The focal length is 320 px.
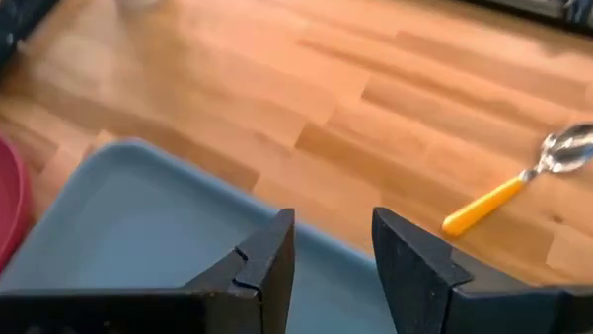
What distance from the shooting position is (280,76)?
422mm

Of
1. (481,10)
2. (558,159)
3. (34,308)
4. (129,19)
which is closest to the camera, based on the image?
(34,308)

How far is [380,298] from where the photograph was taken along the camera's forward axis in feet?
1.058

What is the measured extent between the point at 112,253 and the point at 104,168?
10.6cm

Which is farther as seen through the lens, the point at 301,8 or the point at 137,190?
the point at 301,8

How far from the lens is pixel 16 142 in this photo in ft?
1.488

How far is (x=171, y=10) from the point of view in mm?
487

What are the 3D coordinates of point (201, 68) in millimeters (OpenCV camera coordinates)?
(-130, -136, 445)

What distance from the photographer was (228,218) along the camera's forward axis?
0.370 metres

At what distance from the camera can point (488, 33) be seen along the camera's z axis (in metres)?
0.394

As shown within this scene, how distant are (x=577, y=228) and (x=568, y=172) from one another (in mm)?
59

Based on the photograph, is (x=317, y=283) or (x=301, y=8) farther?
(x=301, y=8)

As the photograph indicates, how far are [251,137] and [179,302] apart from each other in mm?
372

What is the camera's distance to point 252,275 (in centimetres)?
6.2

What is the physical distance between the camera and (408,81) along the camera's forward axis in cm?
39.1

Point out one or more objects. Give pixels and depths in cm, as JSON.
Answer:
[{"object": "spoon", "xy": [528, 175], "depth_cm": 33.4}]

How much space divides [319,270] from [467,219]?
16.4 cm

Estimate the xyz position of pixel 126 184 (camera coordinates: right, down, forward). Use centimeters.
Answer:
(-21.1, 2.1, 40.4)
